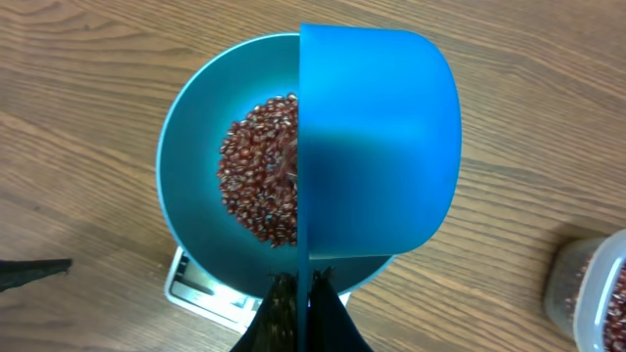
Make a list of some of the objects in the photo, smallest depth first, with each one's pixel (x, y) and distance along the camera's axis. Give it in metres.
1. teal bowl: [249, 72]; 0.220 m
2. clear plastic container: [580, 287]; 0.231 m
3. white kitchen scale: [186, 286]; 0.276 m

